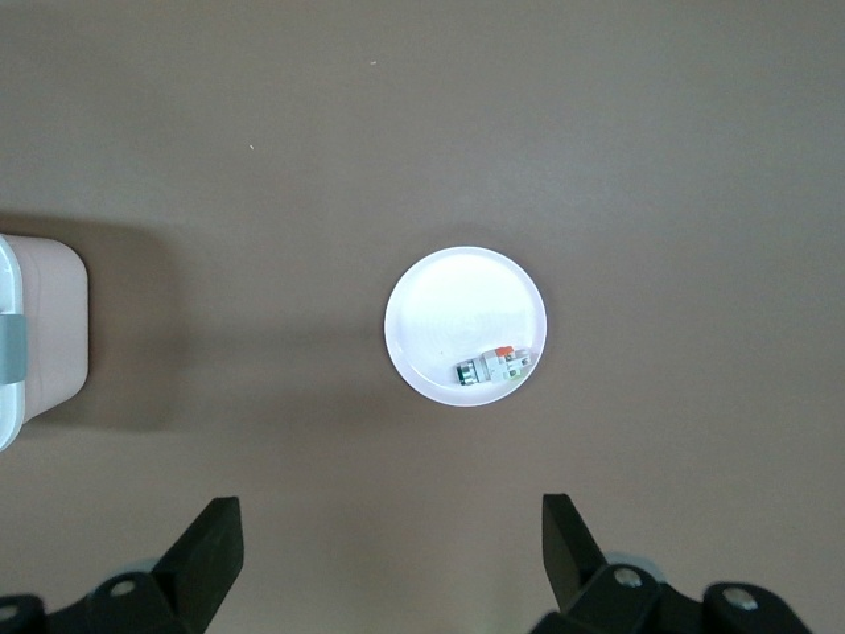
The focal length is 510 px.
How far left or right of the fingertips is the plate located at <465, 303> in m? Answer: right by 0.061 metres
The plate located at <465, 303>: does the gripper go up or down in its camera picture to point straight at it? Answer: up
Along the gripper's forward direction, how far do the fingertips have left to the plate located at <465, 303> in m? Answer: 0.436 metres
